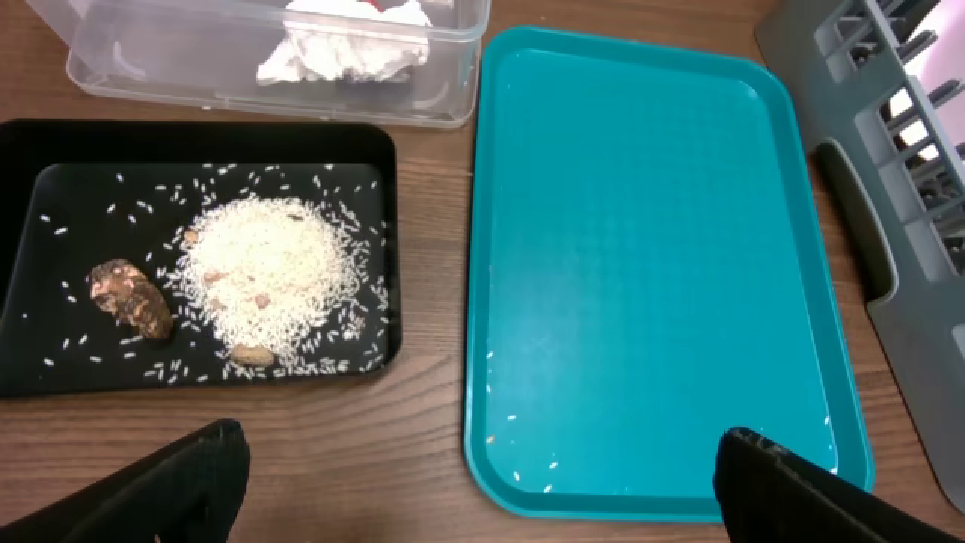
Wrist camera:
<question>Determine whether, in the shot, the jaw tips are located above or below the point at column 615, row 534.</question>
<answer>above</answer>
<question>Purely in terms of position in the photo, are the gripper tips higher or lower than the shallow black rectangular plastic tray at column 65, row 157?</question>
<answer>lower</answer>
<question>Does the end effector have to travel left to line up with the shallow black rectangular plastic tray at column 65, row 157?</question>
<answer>yes</answer>
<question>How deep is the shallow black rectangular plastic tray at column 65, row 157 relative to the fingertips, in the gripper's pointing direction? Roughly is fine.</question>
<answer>approximately 0.28 m</answer>
